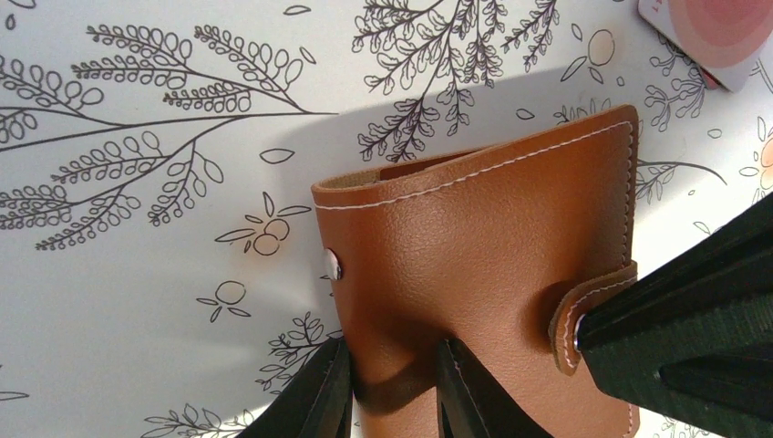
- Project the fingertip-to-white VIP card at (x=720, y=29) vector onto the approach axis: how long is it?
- 5 cm ahead.
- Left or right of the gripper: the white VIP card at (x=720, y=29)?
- Right, as far as I can tell.
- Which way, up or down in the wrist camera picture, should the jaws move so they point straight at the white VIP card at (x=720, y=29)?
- Go up.
